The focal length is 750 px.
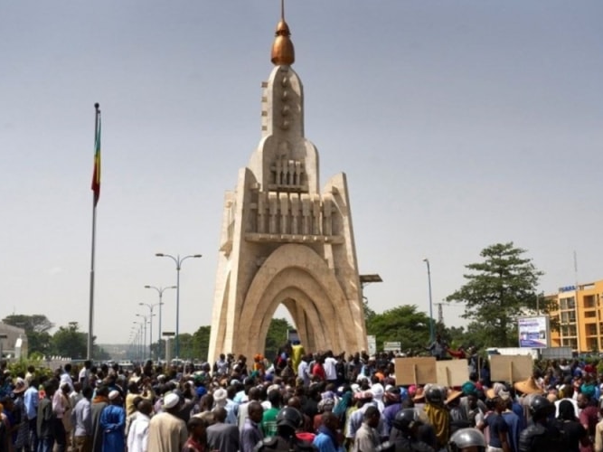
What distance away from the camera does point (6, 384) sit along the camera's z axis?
17883 mm

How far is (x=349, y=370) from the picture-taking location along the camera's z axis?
2422 cm

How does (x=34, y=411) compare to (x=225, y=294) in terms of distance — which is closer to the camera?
(x=34, y=411)

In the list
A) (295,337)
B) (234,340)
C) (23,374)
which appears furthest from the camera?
(295,337)

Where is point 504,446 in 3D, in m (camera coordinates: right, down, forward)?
(2.69, 2.93, 9.99)

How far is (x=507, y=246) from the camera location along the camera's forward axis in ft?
194

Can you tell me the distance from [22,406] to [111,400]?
3606mm

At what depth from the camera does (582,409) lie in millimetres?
12028

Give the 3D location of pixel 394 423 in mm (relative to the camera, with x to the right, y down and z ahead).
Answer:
(958, 2032, 7723)

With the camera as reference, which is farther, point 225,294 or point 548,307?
point 548,307

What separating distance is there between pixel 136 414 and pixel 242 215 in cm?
2495

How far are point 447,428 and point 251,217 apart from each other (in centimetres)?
2645

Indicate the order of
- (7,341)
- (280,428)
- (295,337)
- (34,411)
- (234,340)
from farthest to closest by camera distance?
(7,341) → (295,337) → (234,340) → (34,411) → (280,428)

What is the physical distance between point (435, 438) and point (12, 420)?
8.59 meters

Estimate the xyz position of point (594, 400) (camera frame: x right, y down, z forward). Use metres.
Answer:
(5.04, 3.01, 12.95)

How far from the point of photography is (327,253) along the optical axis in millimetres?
37043

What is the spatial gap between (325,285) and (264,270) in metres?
3.10

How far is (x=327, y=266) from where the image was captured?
118ft

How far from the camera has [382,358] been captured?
28322 mm

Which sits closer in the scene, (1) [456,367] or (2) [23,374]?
(1) [456,367]

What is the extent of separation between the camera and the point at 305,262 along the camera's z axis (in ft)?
117

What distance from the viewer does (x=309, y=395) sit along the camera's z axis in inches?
500

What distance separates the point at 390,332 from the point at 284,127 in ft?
148
